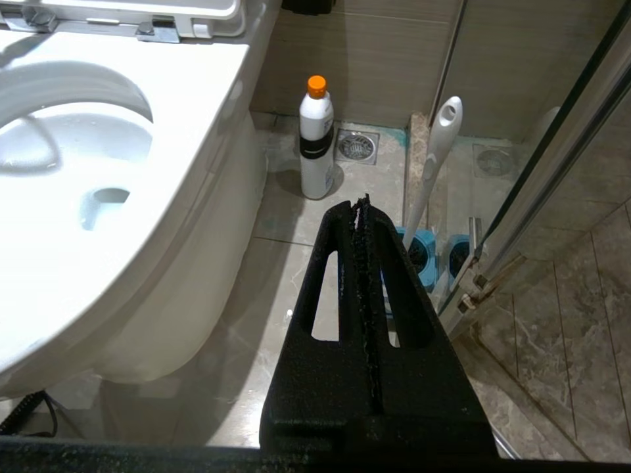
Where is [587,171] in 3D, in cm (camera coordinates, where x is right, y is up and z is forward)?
(18.8, 4.5, 28.8)

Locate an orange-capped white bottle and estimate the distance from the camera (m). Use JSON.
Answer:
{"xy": [315, 140], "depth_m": 0.773}

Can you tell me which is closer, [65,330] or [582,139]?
[582,139]

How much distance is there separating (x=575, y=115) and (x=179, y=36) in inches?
18.18

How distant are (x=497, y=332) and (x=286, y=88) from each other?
2.268 ft

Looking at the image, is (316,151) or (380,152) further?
(380,152)

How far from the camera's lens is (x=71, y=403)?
2.339 ft

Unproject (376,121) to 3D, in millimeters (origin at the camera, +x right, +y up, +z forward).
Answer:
(146, 278, 1015)

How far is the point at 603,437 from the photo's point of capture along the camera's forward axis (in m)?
0.661

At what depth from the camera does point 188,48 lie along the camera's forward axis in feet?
1.732

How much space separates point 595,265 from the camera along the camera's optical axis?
32.68 inches

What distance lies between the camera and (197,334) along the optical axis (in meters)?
0.715

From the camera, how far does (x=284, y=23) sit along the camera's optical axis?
0.845 meters

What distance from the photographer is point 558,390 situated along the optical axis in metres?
0.693

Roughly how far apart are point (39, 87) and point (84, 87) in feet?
0.181

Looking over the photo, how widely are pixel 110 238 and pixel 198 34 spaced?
0.293 metres

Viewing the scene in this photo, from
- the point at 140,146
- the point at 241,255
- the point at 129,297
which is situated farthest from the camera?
the point at 241,255

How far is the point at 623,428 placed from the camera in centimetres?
67.1
